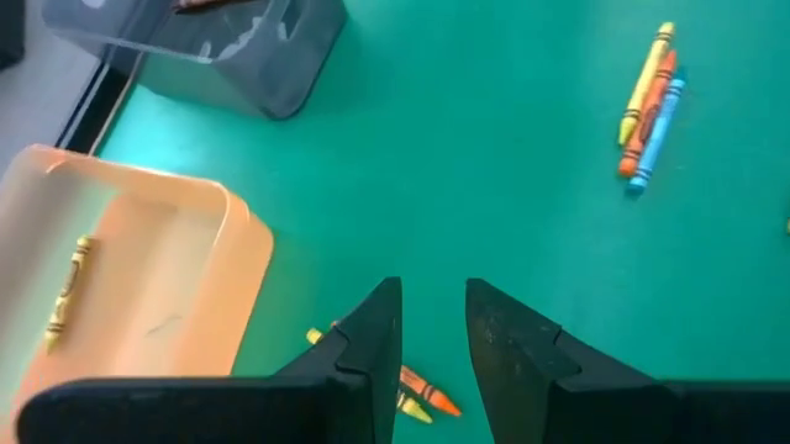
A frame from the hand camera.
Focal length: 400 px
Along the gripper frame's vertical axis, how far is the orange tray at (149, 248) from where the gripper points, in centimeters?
6.8 cm down
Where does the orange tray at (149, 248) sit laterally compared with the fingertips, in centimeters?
20.6 cm left
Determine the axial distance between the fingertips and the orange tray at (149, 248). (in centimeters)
18.9 cm
